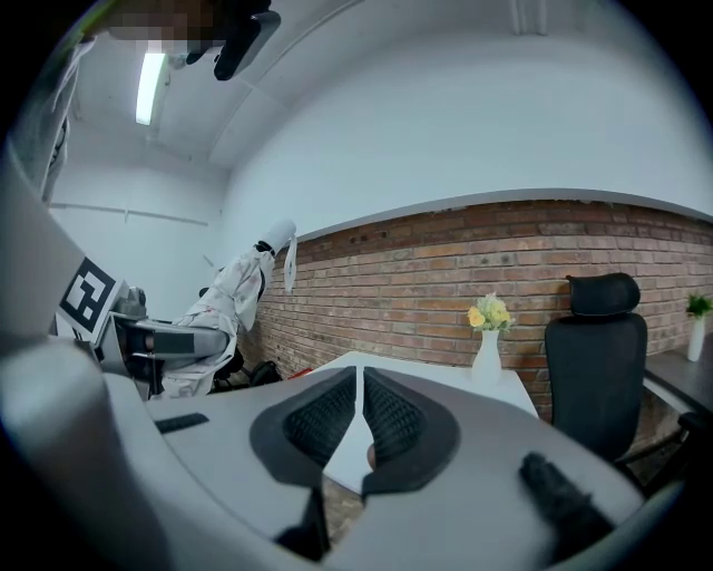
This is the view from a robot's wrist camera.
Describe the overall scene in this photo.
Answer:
A wide, fisheye view shows an indoor room with a brick lower wall and a plain white upper wall. A dark gripper is in the foreground, with a white table holding a vase of flowers beyond it and a black high-backed chair to the right. On the left is a robotic arm partly wrapped in a white cover.
Which of the table near x=448, y=377 and the point near x=228, y=308 is at the greater distance from the camera?
Answer:
the table
What is the distance between the table near x=448, y=377 and the point near x=228, y=308, measured point to point?
Answer:
72.8 centimetres
What's the depth to the point at x=487, y=171?
Answer:
46.0 centimetres
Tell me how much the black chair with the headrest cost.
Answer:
I can't tell what the chair cost from a photo.
